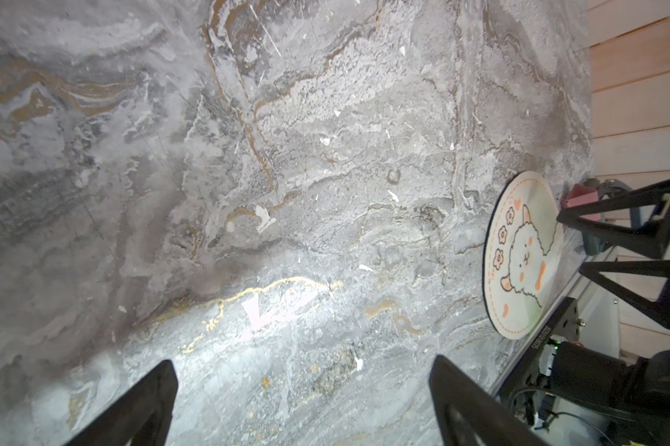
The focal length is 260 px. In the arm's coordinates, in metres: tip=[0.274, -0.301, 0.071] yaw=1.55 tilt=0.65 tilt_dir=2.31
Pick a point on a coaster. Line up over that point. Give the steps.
Coaster: at (524, 240)
Going straight down, the gripper lands at: (256, 315)
Error right in the image ≈ 0.312 m
Error up in the image ≈ 0.023 m
Image right, in the arm's axes = (cos(yaw), sin(yaw)) = (cos(1.55), sin(1.55)) = (0.021, 1.000)
Image up, in the arm's axes = (-sin(yaw), cos(yaw)) = (-1.000, 0.021)
Move = error right × image right + error up × image up = 0.312 × (0.021, 1.000) + 0.023 × (-1.000, 0.021) = (-0.016, 0.312) m
Target = tip + move = (0.274, -0.301) + (-0.016, 0.312) = (0.258, 0.011) m
Distance to move = √((-0.016)² + 0.312²) = 0.312 m
Lined up before moving (within 0.02 m)? 0.312 ≥ 0.02, so no
